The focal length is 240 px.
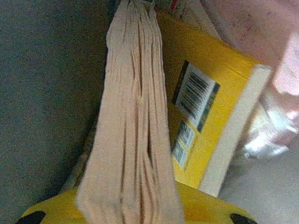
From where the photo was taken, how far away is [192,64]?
0.169 m

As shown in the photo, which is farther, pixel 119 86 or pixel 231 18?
pixel 231 18

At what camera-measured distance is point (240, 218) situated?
0.212 feet

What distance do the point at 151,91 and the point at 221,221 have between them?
0.128 ft

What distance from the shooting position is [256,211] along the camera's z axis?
225mm

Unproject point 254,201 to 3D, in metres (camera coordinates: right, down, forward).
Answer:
(0.093, 0.080, 0.227)

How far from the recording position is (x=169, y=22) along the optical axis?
0.189 metres

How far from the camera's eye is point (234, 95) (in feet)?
0.459

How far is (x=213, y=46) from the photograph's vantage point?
15.2 cm

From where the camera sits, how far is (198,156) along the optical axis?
164 millimetres

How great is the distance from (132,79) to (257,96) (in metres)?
0.093

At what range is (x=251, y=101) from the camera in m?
0.140

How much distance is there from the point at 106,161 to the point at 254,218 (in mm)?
211

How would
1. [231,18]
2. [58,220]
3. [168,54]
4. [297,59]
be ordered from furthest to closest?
[168,54], [231,18], [297,59], [58,220]

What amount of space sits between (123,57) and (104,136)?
27 millimetres

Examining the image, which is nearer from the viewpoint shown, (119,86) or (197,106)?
(119,86)

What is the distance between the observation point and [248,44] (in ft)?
0.498

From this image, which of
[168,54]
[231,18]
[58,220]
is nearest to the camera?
[58,220]

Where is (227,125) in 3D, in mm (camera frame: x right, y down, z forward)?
(45, 8, 146)

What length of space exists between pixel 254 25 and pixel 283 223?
159 millimetres

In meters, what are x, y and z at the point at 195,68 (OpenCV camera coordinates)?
(0.031, -0.030, 0.167)

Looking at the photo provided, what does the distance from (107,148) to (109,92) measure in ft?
0.056
